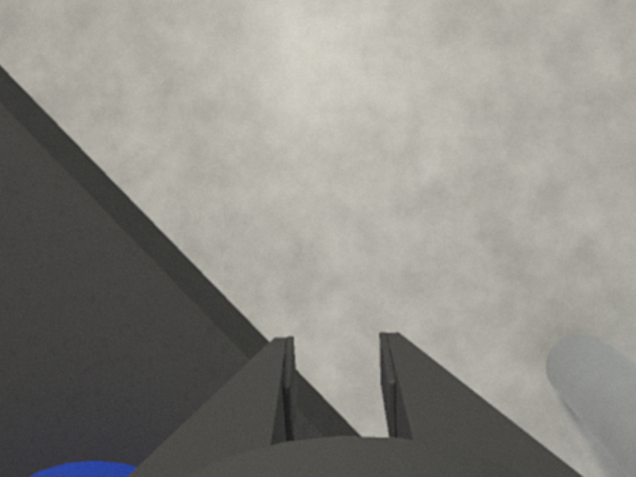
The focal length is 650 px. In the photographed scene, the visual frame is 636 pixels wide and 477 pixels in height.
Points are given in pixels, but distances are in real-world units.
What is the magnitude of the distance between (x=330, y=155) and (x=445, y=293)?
24.2cm

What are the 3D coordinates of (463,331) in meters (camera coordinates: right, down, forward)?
(0.195, 0.126, 0.875)

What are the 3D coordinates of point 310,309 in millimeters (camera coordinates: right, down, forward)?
(-10, 98, 895)

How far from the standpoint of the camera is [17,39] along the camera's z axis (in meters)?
0.914

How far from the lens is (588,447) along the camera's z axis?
867mm

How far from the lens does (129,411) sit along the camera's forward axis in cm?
18.3

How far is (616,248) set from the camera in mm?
846

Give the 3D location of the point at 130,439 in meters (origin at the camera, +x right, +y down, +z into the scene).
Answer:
(-0.053, 0.057, 0.184)

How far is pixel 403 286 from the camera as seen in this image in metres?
0.879

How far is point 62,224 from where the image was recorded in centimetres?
18.2

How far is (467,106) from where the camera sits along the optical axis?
2.801ft

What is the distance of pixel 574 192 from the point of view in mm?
847

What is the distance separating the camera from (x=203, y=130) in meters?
0.894

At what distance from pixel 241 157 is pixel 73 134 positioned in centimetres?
24.6

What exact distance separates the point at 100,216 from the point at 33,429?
0.066 meters

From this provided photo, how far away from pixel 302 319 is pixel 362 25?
405 mm
